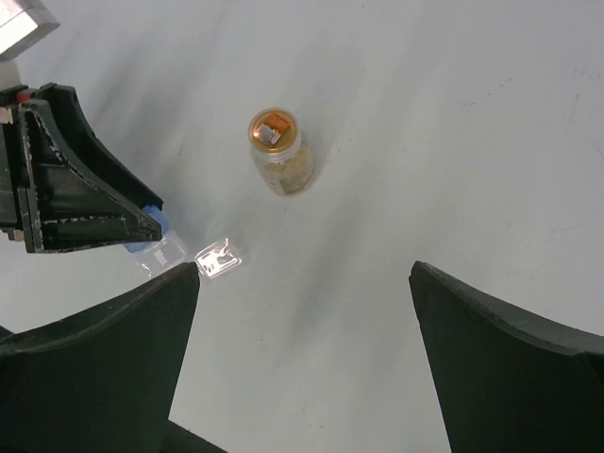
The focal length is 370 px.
### What width must the gripper clear to close on the jar at x=281, y=155? Give it in mm. Tell me briefly.
The width across the jar at x=281, y=155 works out to 43 millimetres.

